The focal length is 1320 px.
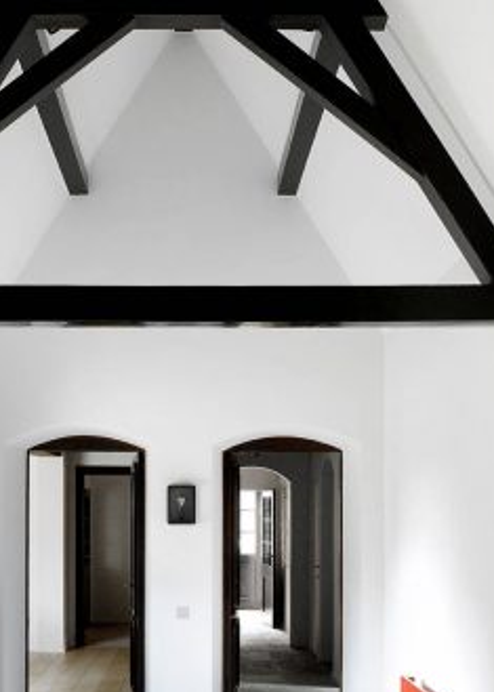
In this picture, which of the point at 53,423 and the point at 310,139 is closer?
the point at 310,139

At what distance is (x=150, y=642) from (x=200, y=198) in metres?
3.20

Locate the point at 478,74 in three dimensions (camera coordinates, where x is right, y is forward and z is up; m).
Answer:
(0.93, 5.36, 1.09)

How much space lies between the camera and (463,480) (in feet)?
23.5

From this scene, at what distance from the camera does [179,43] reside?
9.00 metres

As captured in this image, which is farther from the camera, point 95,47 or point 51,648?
point 51,648

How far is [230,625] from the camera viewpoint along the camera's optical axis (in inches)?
400

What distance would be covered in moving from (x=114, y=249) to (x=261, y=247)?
103 cm

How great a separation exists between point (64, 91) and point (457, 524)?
3.34m

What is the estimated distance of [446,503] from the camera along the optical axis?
7571 mm

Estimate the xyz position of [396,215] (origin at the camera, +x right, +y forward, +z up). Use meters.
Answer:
(0.85, 7.55, 0.74)

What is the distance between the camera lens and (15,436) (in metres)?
9.59

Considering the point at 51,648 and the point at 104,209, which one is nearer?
the point at 104,209

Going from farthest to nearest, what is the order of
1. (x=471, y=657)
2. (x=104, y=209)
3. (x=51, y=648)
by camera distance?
(x=51, y=648) > (x=104, y=209) > (x=471, y=657)

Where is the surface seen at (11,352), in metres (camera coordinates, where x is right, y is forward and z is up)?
(-1.74, 9.64, -0.05)

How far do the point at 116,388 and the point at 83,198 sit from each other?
1.42 metres

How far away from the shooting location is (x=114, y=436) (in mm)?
9695

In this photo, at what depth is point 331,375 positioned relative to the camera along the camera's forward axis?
967 cm

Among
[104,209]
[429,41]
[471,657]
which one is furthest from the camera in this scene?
[104,209]

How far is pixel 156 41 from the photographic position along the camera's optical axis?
8.78 meters

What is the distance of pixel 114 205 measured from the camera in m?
9.15

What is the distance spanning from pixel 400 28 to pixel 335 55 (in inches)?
15.1

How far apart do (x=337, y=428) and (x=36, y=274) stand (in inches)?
96.3
